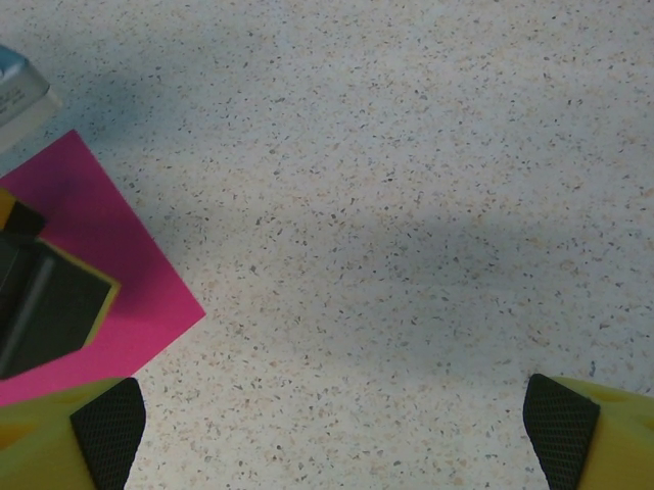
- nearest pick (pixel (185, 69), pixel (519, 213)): Pixel (519, 213)
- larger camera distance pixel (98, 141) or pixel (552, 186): Pixel (98, 141)
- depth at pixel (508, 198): 0.24m
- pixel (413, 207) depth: 0.25m
